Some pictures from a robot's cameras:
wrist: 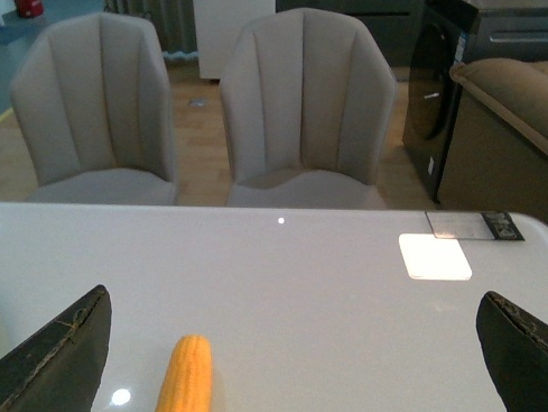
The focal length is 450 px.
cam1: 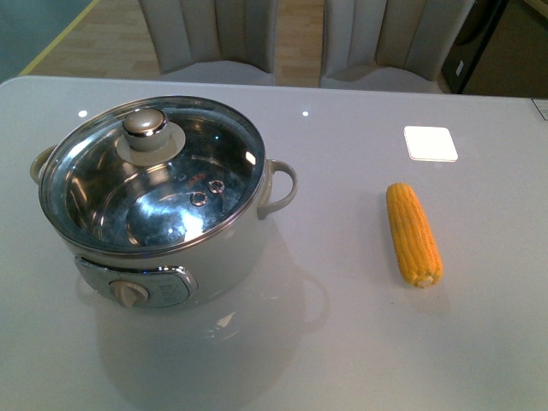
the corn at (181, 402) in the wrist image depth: 15 inches.
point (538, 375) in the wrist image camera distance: 3 inches.
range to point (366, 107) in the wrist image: 46 inches.
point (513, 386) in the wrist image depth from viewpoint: 3 inches.
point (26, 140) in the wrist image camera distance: 48 inches.
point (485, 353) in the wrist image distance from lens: 4 inches.
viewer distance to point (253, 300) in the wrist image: 23 inches.
